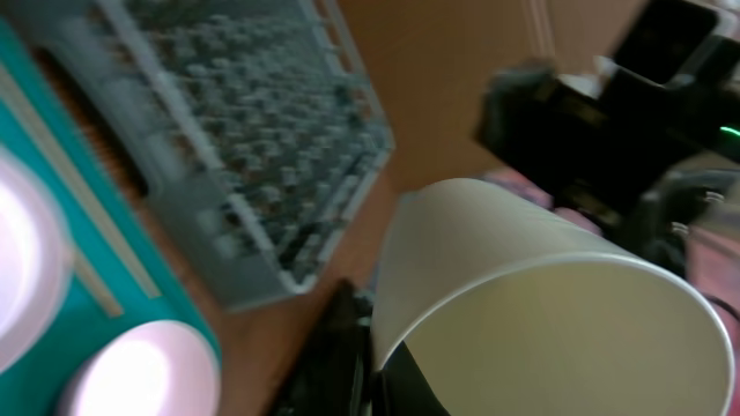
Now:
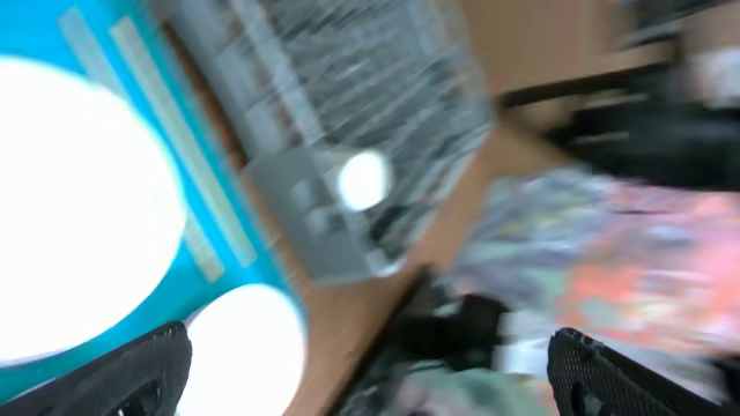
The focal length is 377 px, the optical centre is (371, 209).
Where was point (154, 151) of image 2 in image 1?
[33, 189]
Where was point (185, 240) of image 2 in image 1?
[78, 280]
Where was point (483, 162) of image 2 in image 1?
[391, 177]
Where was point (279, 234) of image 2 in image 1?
[185, 264]
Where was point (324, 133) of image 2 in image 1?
[228, 159]
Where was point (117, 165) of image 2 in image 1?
out of view
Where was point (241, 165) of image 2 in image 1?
[139, 198]
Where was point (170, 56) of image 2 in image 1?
[47, 87]
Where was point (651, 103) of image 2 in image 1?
moved
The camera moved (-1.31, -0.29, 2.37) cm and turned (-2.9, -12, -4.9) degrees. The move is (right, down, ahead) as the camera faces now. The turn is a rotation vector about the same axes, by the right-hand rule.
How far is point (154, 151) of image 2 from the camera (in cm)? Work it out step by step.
In image 1: (33, 189)
Lens distortion: small
Without the rotation = (33, 189) rotated by (2.9, 12, 4.9) degrees = (156, 152)
Parallax in x = 156 − 154 = 2 px, too small to triangulate
Depth by eye ≈ 30.4 cm
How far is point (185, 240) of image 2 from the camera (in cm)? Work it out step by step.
In image 1: (78, 280)
Lens distortion: small
Without the rotation = (78, 280) rotated by (2.9, 12, 4.9) degrees = (186, 234)
Parallax in y = 234 − 240 = -6 px, too small to triangulate
Depth by eye ≈ 33.2 cm
